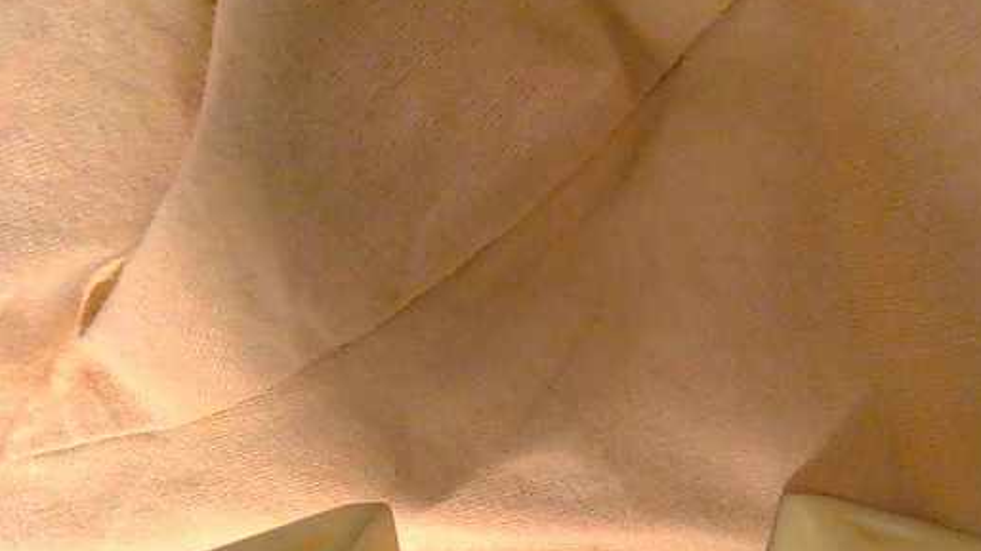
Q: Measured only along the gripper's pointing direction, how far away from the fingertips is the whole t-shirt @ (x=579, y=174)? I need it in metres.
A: Close to 0.019 m.
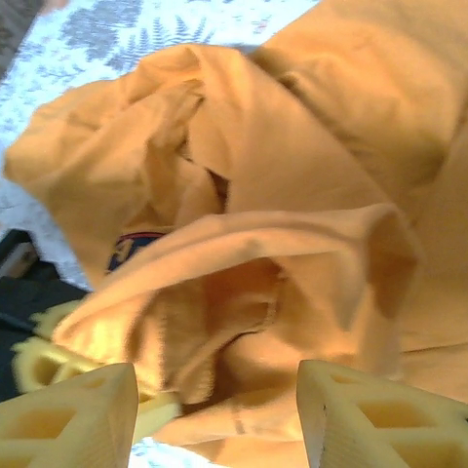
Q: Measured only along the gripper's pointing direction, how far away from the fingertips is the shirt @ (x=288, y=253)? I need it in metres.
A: Close to 0.037 m.
